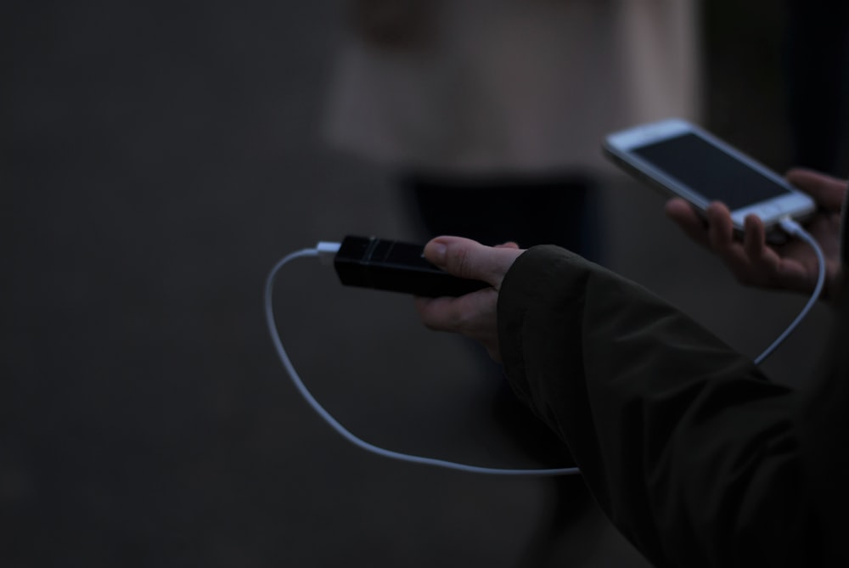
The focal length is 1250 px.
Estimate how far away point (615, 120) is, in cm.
95.4
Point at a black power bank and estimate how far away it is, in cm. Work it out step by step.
Position in the image: (396, 268)
Edge pixels: (336, 255), (487, 287)
Apparent size = √((487 - 336)² + (287 - 255)²) = 154 px
Real size ≈ 9.3 cm
Distance = focal length · real size / apparent size = 1250 · 9.3 / 154 = 75.5 cm
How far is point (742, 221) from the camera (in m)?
0.845
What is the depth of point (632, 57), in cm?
92.7
